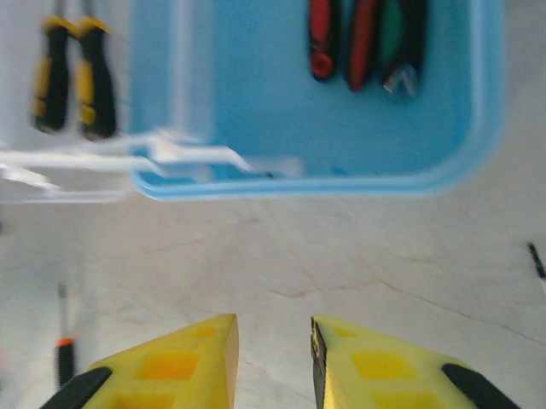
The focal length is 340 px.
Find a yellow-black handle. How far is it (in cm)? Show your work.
Location: (95, 84)
Opposite edges: (78, 79), (111, 76)
Size in the image = √((111 - 78)² + (79 - 76)²) = 33 px
Real size ≈ 1.6 cm
Distance = focal length · real size / size in the image = 340 · 1.6 / 33 = 16.5 cm
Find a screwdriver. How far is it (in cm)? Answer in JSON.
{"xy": [65, 345], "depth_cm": 28.5}
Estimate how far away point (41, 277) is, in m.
0.315
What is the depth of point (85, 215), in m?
0.288
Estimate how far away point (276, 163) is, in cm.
20.5
